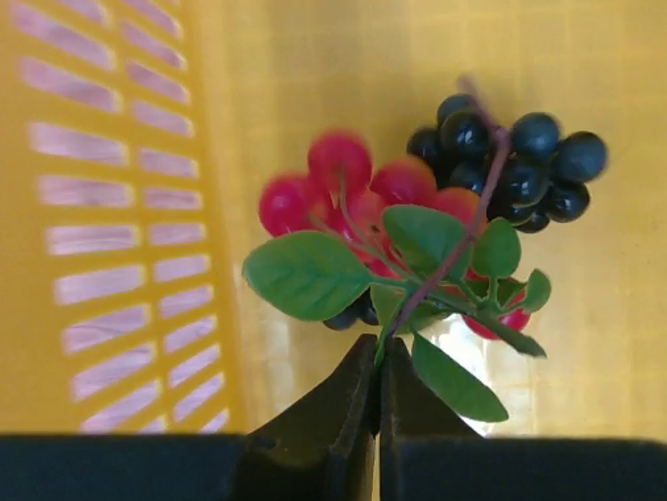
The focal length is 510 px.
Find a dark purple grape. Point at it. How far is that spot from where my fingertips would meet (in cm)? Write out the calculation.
Where the fingertips would meet: pixel (381, 350), depth ≈ 14.9 cm
Dark purple grape: pixel (534, 135), depth ≈ 20.4 cm
Ahead = object depth - fingertip depth = 20.4 - 14.9 = 5.5 cm
Right of the fingertips ≈ 5.9 cm
Down from the fingertips ≈ -7.8 cm
Distance = sqrt(ahead^2 + right^2 + down^2) = sqrt(5.5^2 + 5.9^2 + (-7.8)^2) = 11.2 cm
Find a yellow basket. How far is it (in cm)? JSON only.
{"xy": [150, 91], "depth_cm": 20.0}
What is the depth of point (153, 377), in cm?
19.2
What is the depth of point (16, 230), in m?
0.136
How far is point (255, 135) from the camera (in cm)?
24.3
